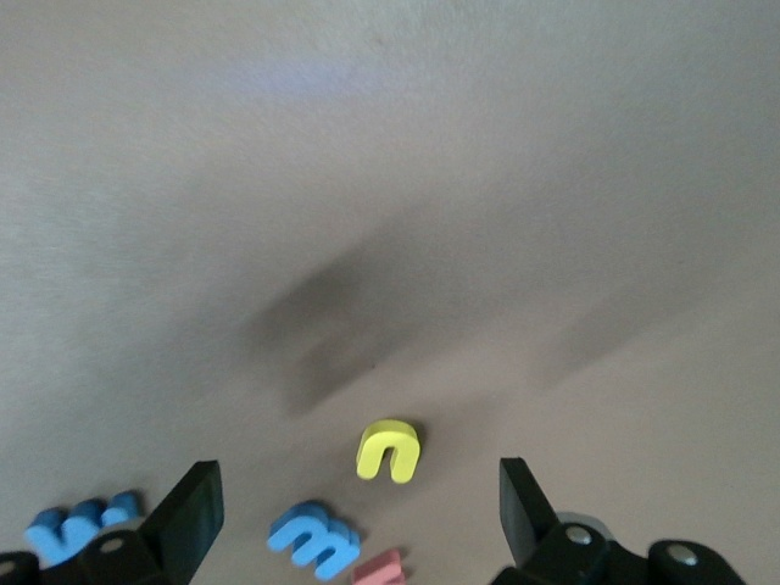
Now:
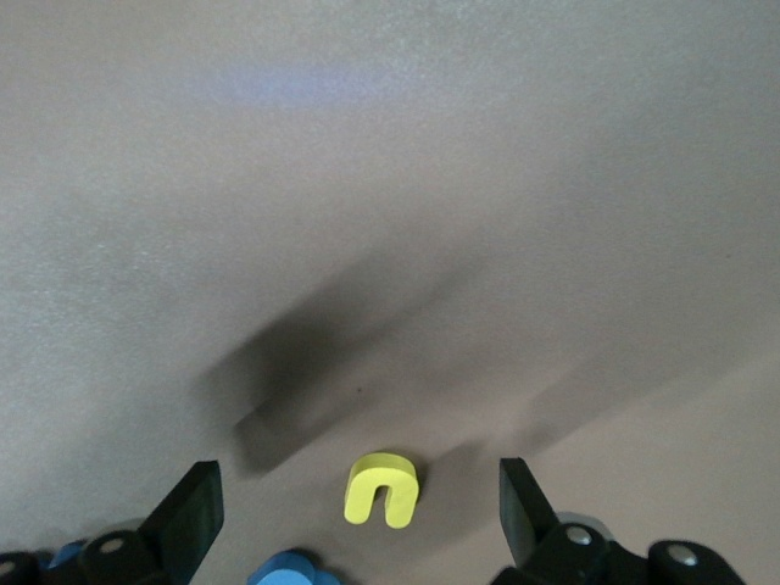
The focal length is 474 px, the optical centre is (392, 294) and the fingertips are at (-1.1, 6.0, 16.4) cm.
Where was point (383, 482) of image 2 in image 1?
[390, 444]
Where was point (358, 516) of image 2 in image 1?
[368, 472]
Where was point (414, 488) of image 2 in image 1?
[416, 448]
